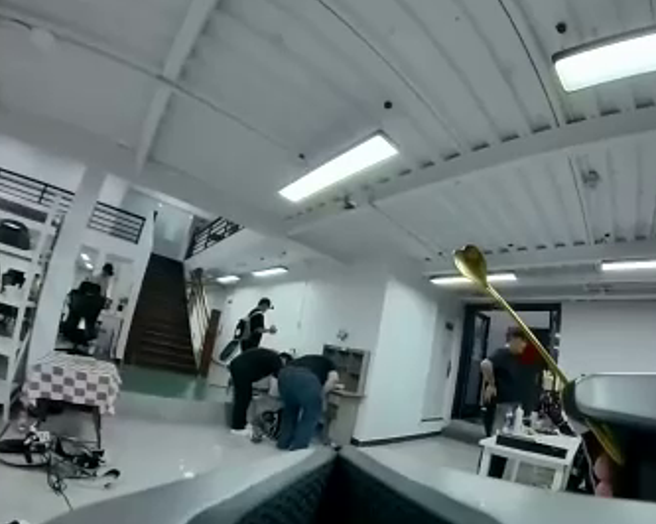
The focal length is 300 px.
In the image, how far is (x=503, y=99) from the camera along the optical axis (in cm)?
164.4

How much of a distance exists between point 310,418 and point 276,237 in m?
2.434

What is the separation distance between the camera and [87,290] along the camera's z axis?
3.480 m

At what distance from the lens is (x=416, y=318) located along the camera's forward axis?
4.430 metres

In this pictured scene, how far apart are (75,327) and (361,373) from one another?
13.082 ft

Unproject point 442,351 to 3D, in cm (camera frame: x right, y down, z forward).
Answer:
(201.8, 154.7, 483.6)

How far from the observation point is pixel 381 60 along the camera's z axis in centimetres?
162.9

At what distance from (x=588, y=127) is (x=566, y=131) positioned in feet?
0.479

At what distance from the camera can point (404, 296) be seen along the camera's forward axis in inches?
168.75

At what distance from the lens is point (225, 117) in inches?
81.85

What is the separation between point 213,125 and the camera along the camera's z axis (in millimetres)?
2456

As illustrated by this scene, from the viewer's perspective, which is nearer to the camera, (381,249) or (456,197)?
(456,197)

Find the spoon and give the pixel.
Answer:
[505,308]

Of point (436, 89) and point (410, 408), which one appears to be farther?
point (410, 408)

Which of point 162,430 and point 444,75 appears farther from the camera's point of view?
point 162,430

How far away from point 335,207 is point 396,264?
4.762ft

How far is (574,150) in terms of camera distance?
1.584 meters

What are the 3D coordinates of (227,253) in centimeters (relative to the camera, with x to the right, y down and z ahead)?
(-194.6, -19.7, 563.7)
